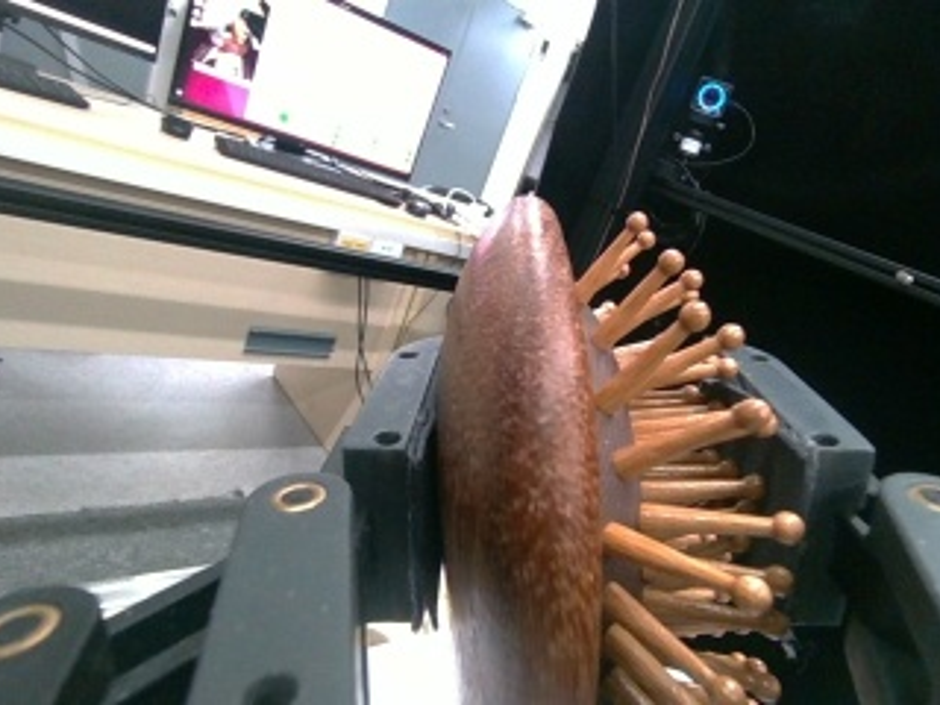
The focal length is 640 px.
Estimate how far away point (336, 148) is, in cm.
163.6
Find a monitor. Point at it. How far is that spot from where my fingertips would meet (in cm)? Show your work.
Where the fingertips would meet: pixel (566, 394), depth ≈ 11.4 cm
Monitor: pixel (301, 69), depth ≈ 150.9 cm
Forward = object depth - fingertip depth = 150.9 - 11.4 = 139.5 cm
Right of the fingertips ≈ -51.3 cm
Down from the fingertips ≈ -68.3 cm
Distance = sqrt(forward^2 + right^2 + down^2) = sqrt(139.5^2 + (-51.3)^2 + (-68.3)^2) = 163.6 cm
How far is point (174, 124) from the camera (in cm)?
133.7
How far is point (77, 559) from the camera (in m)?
1.167
